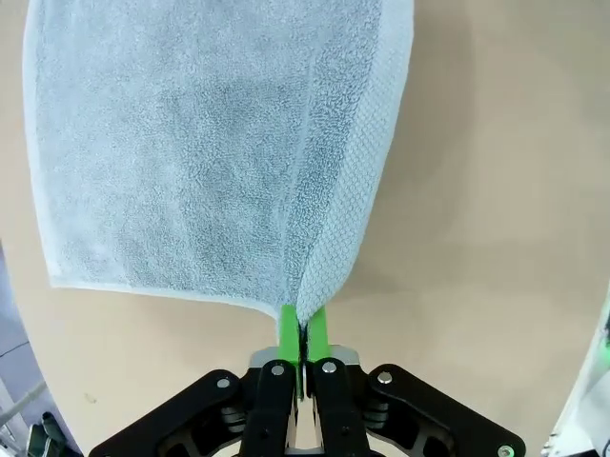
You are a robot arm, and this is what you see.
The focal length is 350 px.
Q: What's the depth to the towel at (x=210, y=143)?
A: 21.5cm
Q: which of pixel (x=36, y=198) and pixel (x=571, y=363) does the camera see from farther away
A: pixel (x=36, y=198)
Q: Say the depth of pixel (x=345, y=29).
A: 17.4cm
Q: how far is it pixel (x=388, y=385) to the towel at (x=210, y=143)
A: 18.1cm
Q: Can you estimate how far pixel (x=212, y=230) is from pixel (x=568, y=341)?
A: 27.7cm
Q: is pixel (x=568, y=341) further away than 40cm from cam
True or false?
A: false
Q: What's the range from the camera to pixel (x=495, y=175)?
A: 18.4cm
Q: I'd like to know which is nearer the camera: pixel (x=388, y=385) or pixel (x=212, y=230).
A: pixel (x=388, y=385)
